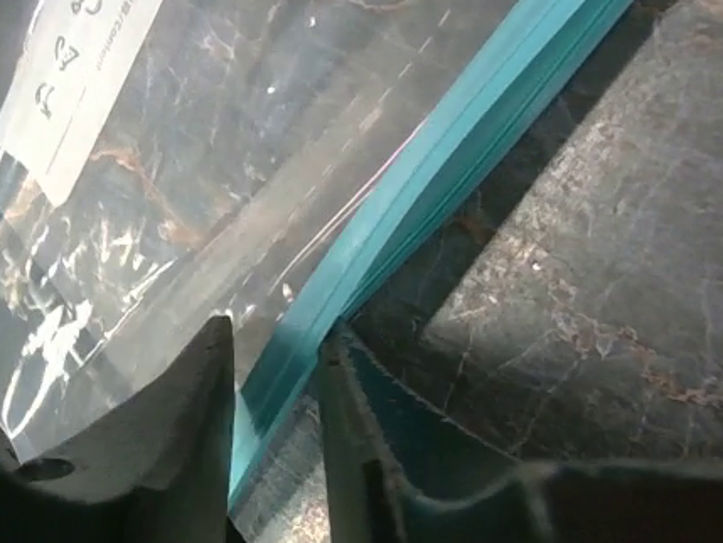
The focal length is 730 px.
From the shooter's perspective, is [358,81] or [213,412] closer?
[213,412]

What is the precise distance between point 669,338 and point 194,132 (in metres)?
0.114

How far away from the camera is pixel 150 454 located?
78 millimetres

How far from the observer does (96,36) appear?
0.196m

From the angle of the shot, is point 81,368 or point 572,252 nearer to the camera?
point 572,252

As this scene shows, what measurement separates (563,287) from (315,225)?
0.054m

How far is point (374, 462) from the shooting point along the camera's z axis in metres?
0.078

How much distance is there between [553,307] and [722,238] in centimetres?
2.8

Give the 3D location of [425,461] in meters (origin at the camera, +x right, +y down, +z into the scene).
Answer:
(0.006, 0.020, 0.078)

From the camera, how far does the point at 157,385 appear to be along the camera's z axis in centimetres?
10.3

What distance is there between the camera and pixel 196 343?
0.123m

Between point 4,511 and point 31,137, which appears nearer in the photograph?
point 4,511

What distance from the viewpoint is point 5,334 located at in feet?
0.732

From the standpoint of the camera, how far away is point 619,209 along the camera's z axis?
124 millimetres

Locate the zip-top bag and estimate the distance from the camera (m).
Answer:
(332, 46), 0.154 m

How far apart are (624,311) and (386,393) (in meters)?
0.046

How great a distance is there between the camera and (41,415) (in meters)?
0.213

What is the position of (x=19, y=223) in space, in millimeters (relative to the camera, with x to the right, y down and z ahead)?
(-108, -15, 219)
